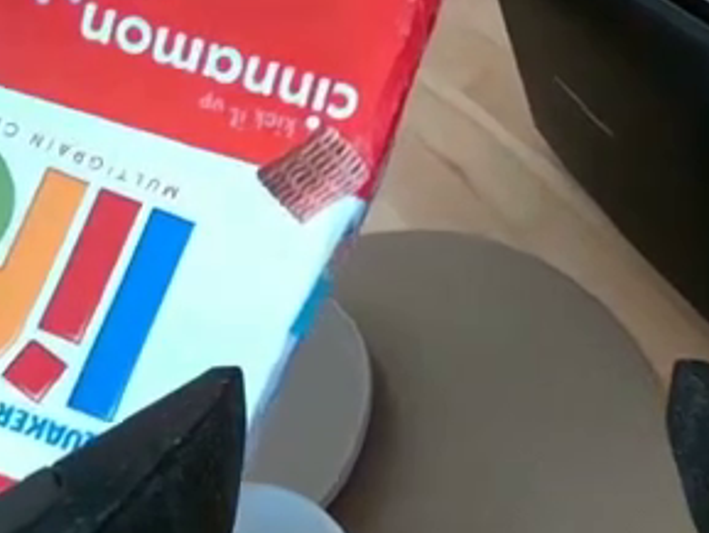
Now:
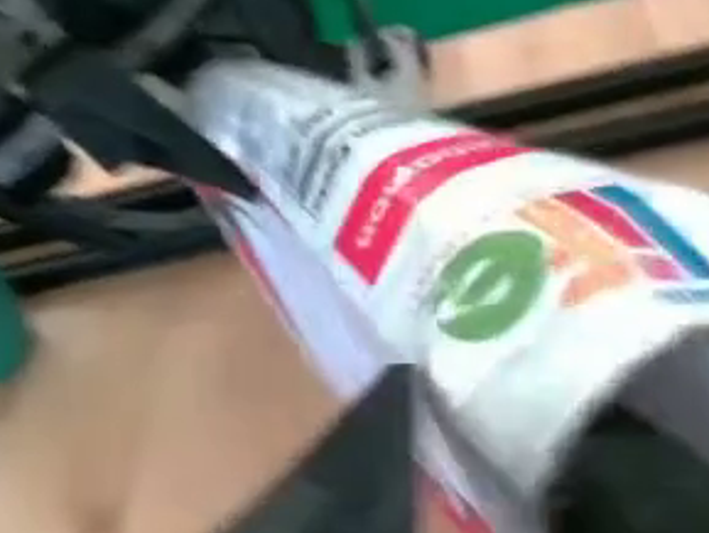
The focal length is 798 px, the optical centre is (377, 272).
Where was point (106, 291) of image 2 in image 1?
hidden
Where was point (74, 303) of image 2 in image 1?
out of view
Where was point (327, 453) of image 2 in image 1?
on the gripper
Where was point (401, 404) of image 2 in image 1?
on the gripper
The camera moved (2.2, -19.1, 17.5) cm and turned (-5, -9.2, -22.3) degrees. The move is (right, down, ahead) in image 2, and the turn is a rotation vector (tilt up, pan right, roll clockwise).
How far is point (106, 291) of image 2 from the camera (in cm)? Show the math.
Match in image 1: hidden, so can't triangulate
Depth ≈ 55.6 cm
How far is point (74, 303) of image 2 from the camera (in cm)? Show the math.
Match in image 1: out of view, so can't triangulate
Depth ≈ 55.7 cm
